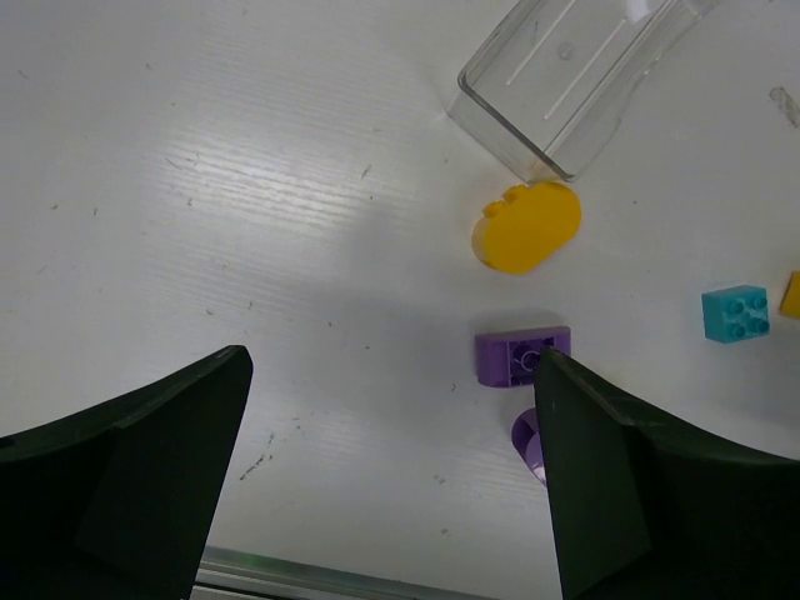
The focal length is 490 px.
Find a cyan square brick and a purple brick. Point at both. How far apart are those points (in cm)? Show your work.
Cyan square brick: at (734, 311), depth ≈ 31.5 cm
Purple brick: at (506, 355), depth ≈ 30.6 cm
Offset in the image plane ≈ 15.3 cm
Depth offset = 31.5 - 30.6 = 0.9 cm
Total distance = sqrt(offset in the image plane^2 + depth offset^2) = sqrt(15.3^2 + 0.9^2) = 15.3 cm
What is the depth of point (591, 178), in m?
0.315
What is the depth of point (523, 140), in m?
0.246
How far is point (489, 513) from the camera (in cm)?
34.7
